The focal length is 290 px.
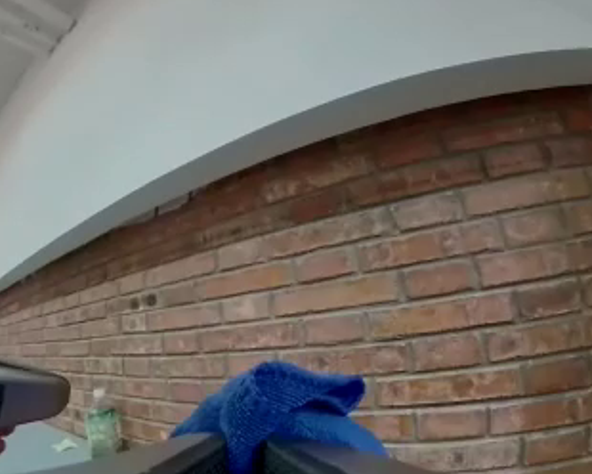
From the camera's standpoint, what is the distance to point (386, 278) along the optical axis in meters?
0.503

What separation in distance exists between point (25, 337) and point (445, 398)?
1.608 metres

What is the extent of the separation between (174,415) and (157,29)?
1081 millimetres

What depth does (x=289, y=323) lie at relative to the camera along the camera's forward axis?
0.541 meters

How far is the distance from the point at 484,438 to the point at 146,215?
921 mm

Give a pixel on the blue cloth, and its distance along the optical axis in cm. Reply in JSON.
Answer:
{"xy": [272, 406], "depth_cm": 9.1}

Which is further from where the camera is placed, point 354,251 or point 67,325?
point 67,325

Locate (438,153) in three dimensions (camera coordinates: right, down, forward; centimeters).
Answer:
(26.0, -15.5, 52.2)

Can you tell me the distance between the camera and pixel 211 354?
0.581m

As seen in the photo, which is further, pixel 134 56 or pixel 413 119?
pixel 134 56

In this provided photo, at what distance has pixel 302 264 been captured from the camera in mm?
562

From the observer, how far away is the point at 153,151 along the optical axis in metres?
0.591

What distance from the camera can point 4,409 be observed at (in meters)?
0.090

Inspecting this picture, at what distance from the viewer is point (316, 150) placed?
60.9 cm

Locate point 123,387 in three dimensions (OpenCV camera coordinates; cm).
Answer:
(-48.3, 41.7, 65.2)

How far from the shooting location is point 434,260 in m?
0.483

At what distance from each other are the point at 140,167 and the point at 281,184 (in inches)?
12.67

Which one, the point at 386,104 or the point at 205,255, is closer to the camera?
the point at 386,104
